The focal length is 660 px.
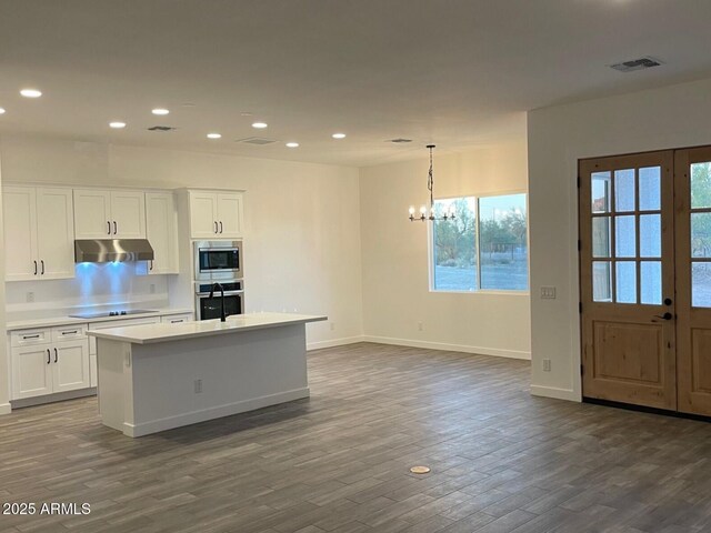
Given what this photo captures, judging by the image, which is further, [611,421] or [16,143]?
[16,143]

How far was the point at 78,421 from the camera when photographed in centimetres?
623

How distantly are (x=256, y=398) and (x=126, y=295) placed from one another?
9.01ft

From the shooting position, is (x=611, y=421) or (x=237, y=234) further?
(x=237, y=234)

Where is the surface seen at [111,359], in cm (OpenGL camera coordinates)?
(-216, -82, -583)

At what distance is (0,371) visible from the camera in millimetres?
6543

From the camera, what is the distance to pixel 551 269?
660cm

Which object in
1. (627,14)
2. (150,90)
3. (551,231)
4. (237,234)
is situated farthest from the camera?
(237,234)

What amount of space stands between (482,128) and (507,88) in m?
1.89

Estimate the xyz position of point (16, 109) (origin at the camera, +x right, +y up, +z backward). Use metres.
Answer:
(-3.04, 1.41, -5.92)

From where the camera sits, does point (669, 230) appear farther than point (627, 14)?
Yes

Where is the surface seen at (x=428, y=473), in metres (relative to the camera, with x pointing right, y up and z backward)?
(0.50, -1.41, -4.50)

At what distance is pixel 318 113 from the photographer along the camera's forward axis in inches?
255

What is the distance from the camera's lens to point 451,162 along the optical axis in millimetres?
9625

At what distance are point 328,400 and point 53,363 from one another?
294 cm

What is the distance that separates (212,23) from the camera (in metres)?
3.87

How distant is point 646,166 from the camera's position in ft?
19.4

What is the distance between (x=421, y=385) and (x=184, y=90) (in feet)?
13.2

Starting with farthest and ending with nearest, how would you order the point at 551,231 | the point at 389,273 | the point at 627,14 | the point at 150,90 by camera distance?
the point at 389,273 > the point at 551,231 > the point at 150,90 > the point at 627,14

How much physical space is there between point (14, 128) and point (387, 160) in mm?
5161

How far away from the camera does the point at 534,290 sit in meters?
6.74

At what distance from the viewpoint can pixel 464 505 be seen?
155 inches

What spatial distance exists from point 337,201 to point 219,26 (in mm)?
6758
